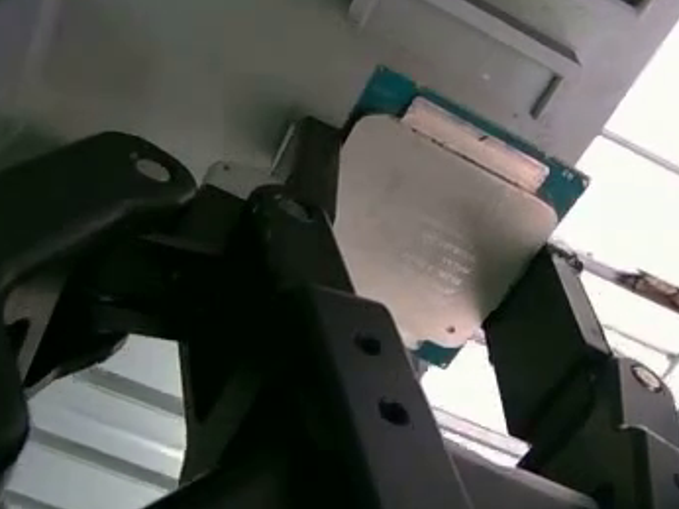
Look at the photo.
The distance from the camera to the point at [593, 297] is 9.6 in.
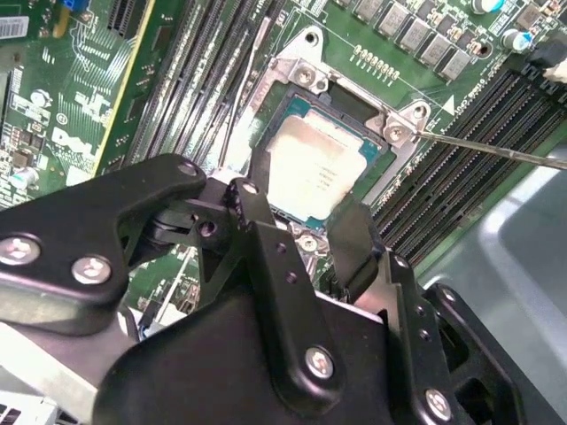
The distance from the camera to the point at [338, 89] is 5.9 in.
